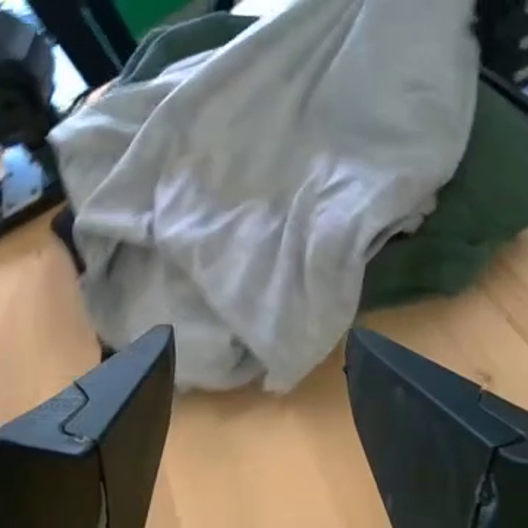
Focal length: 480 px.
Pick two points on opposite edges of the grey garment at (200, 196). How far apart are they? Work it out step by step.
True size: about 25.5 cm
Edge pixels: (68, 196), (436, 196)
Size in pixels = 436 - 68 = 368 px
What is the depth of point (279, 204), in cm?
28.9
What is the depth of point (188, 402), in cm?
33.7
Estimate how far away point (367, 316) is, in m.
0.320
